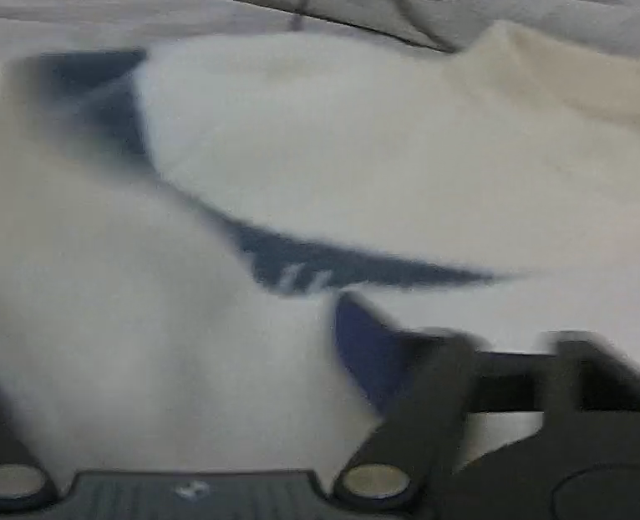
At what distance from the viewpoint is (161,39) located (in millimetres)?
387

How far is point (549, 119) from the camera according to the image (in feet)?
1.104

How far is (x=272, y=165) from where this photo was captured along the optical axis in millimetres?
277

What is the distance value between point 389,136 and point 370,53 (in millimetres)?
76

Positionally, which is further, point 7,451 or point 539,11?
point 539,11

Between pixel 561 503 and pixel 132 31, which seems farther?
pixel 132 31

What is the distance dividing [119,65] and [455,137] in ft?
0.597

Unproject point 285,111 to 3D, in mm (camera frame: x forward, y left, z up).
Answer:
(300, 17, 73)

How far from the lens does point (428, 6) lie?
1.418ft

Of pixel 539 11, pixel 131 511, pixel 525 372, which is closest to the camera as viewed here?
pixel 131 511

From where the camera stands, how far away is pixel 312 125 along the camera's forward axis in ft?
0.983

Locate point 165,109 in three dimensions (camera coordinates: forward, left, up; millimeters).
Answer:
(279, 73, 71)

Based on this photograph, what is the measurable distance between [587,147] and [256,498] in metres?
0.319

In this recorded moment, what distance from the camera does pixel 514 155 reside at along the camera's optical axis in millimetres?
308

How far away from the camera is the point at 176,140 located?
26.9 cm

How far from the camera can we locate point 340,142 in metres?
0.296

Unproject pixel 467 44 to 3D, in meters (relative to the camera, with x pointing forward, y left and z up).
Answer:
(0.432, -0.114, 0.154)

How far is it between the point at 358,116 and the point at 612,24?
0.884 feet

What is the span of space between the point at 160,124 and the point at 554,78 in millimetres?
246

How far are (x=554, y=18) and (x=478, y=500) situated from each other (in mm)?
456

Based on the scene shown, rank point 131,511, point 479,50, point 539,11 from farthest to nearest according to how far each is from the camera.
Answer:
point 539,11
point 479,50
point 131,511

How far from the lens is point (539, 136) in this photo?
0.324 m

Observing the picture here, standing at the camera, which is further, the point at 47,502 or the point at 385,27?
the point at 385,27
